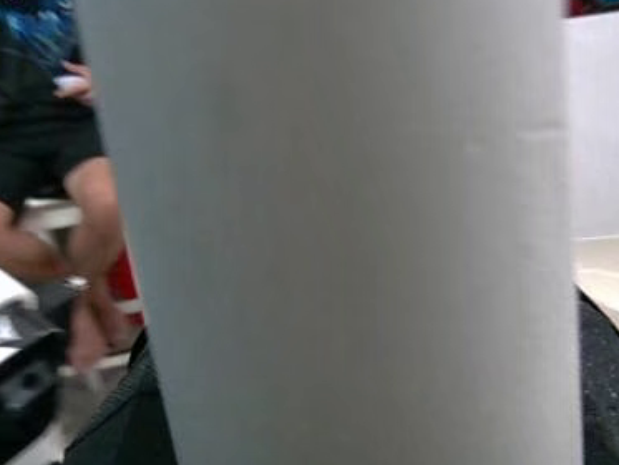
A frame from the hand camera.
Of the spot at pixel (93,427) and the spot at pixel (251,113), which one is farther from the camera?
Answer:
the spot at pixel (93,427)
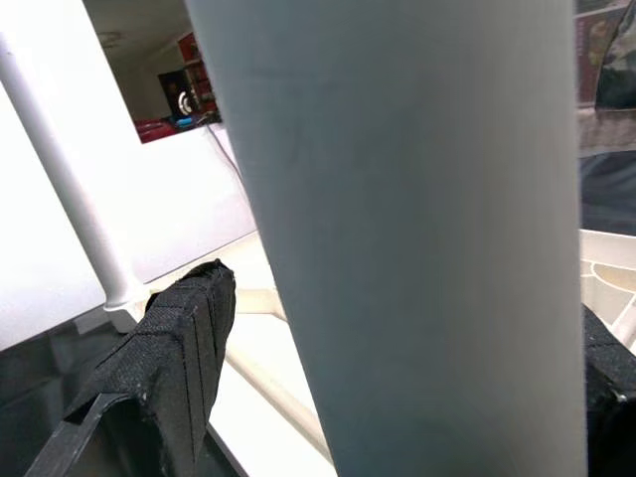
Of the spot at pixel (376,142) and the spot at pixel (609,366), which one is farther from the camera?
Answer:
the spot at pixel (609,366)
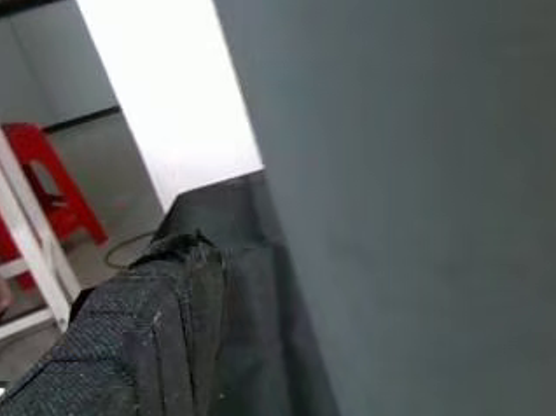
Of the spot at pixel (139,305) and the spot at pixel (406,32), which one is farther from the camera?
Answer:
the spot at pixel (139,305)
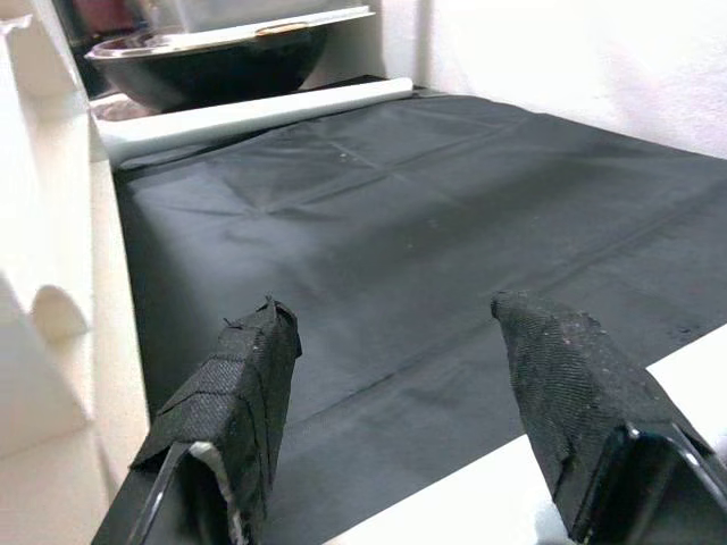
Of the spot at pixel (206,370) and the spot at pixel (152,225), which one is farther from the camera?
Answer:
the spot at pixel (152,225)
